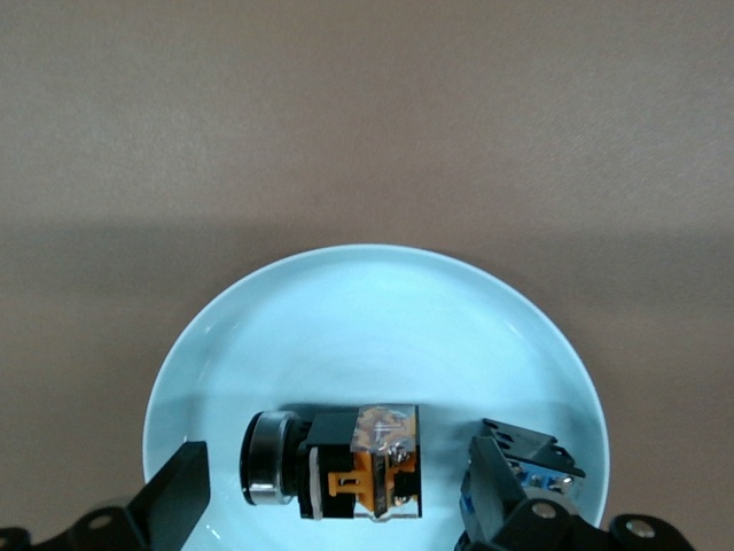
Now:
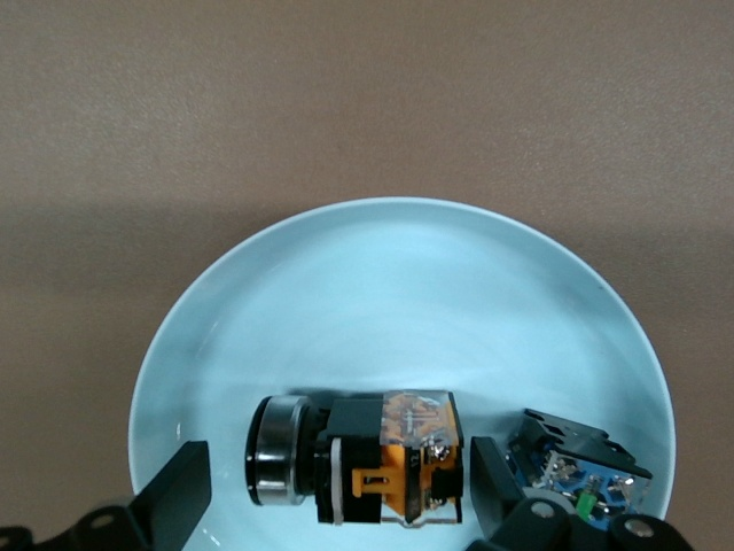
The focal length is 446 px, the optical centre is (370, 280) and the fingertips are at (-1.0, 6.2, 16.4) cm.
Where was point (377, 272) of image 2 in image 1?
[354, 304]
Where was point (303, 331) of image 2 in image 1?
[292, 353]
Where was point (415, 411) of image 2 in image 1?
[385, 423]
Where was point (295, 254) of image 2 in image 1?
[284, 288]
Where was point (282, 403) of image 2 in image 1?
[271, 417]
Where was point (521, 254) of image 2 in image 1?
[473, 287]
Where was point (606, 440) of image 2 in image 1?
[551, 444]
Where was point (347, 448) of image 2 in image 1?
[323, 455]
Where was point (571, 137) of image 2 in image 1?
[513, 185]
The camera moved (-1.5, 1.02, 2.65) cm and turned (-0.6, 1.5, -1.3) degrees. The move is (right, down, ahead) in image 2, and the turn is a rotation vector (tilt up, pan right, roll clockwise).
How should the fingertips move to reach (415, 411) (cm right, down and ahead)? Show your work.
In image 1: (385, 423)
Lens distortion: small
With the camera's turn undone = (385, 423) rotated by (0.6, -1.5, 1.3) degrees = (370, 418)
Parallax in x = 370 - 415 = -45 px
Pixels from centre = 370 - 370 = 0 px
Depth = (focal length * move right - pixels from centre * move ahead) / parallax = (446 * (-1.5) - 0 * 2.65) / (-45) = (-669 - 0) / (-45) = -669 / (-45) = 14.9 cm
Right of the camera = (x - centre x) * depth / focal length = (415 - 370) * 14.9 / 446 = 1.5 cm
Down from the camera = (y - centre y) * depth / focal length = (411 - 280) * 14.9 / 446 = 4.4 cm
Offset = (right, down, depth) - fingertips = (1.5, 4.4, 14.9) - (-1.0, 6.2, 16.4) = (2.5, -1.8, -1.5) cm
Between the fingers? no
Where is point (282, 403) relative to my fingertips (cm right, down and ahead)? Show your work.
In image 1: (271, 417)
Lens distortion: small
With the camera's turn undone = (271, 417) rotated by (0.6, -1.5, 1.3) degrees = (256, 410)
Parallax in x = 256 - 282 = -26 px
Pixels from centre = 256 - 370 = -114 px
Depth = (focal length * move right - pixels from centre * move ahead) / parallax = (446 * (-1.5) - (-114) * 2.65) / (-26) = (-669 - (-302.1)) / (-26) = -366.9 / (-26) = 14.1 cm
Right of the camera = (x - centre x) * depth / focal length = (282 - 370) * 14.1 / 446 = -2.8 cm
Down from the camera = (y - centre y) * depth / focal length = (403 - 280) * 14.1 / 446 = 3.9 cm
Offset = (right, down, depth) - fingertips = (-2.8, 3.9, 14.1) - (-1.0, 6.2, 16.4) = (-1.8, -2.3, -2.3) cm
Between the fingers? no
